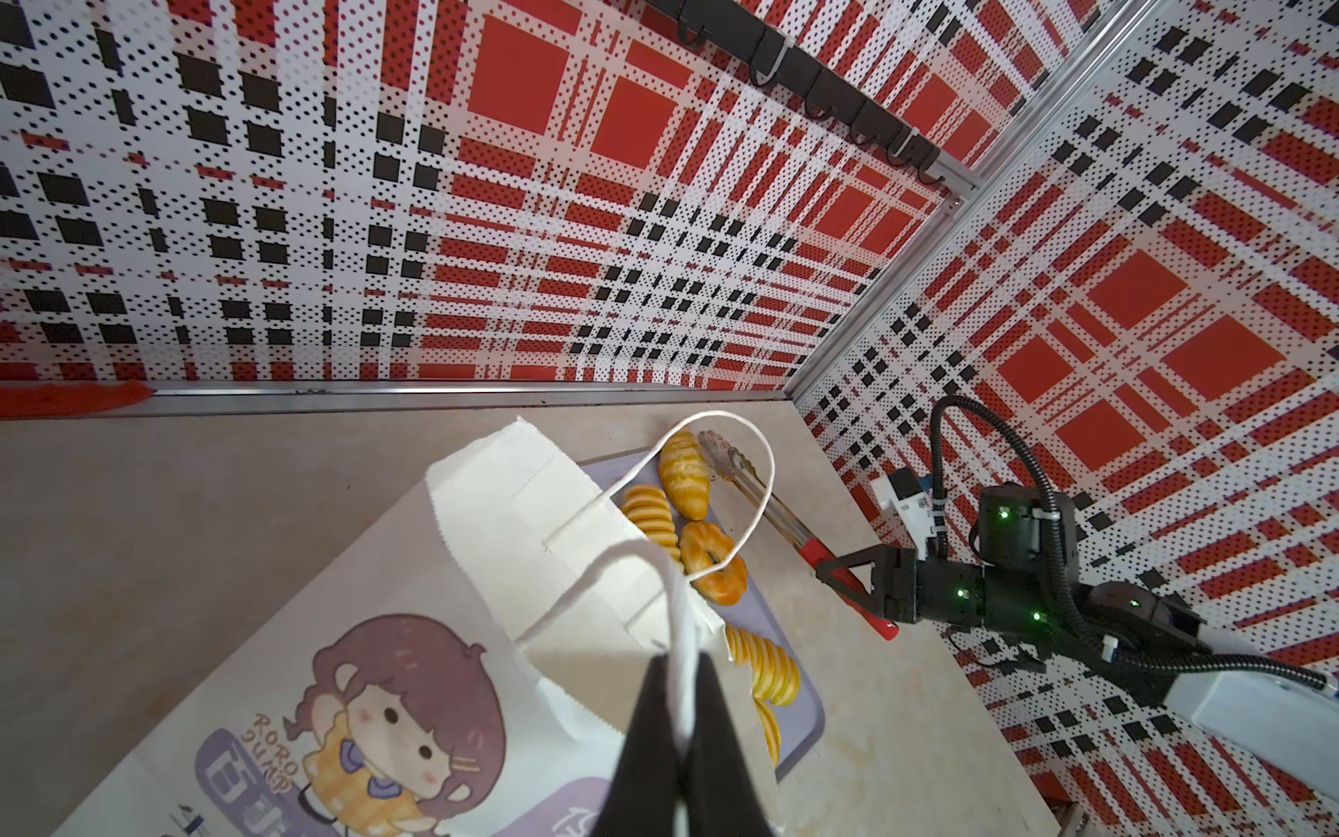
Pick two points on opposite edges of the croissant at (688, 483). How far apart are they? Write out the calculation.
Real size ≈ 10.8 cm
Edges: (669, 440), (704, 517)
Size in the image = √((704 - 669)² + (517 - 440)²) = 85 px
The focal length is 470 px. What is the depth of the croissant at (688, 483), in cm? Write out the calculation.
Distance = focal length · real size / size in the image = 470 · 10.8 / 85 = 59.7 cm
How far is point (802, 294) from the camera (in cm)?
80.3
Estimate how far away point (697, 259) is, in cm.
64.9
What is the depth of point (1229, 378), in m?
0.549
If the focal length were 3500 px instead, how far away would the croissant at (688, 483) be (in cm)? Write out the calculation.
Distance = focal length · real size / size in the image = 3500 · 10.8 / 85 = 444.7 cm
